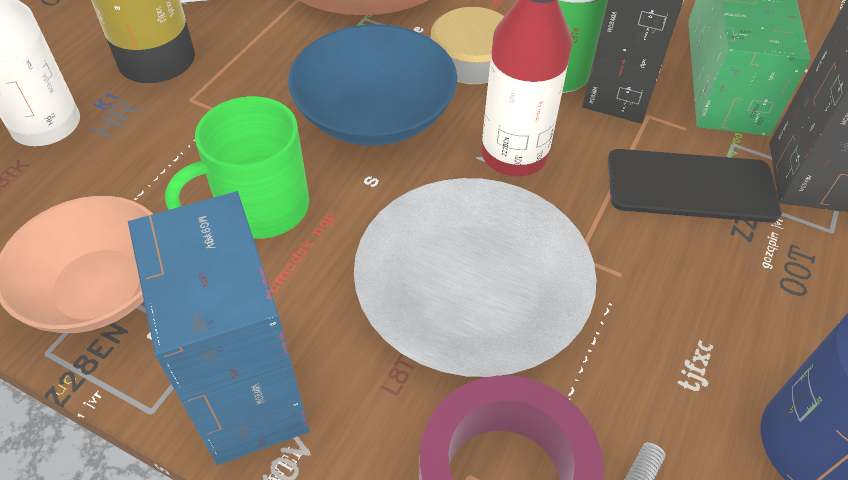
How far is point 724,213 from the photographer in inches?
24.47

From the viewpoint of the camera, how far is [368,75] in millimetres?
720

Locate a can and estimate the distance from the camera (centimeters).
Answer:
(468, 41), 71.3 centimeters

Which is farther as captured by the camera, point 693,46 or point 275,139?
point 693,46

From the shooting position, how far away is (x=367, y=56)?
0.72 metres

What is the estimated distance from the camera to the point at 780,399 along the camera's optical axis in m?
0.48

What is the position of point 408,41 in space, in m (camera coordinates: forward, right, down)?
(0.709, -0.015, -0.190)

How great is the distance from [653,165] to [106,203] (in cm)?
45.9

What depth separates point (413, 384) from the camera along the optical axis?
53.0 centimetres

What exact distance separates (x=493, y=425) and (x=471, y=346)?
2.46 inches

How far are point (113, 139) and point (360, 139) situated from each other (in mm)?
234

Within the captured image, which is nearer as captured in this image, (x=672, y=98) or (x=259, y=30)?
(x=672, y=98)

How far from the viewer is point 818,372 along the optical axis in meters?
0.43

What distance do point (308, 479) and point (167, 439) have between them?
0.10m

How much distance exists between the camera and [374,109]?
2.289ft

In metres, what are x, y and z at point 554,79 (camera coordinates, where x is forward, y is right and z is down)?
(0.574, 0.101, -0.124)

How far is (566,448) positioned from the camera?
46.4 centimetres

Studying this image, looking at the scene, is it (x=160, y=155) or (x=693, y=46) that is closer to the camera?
(x=160, y=155)
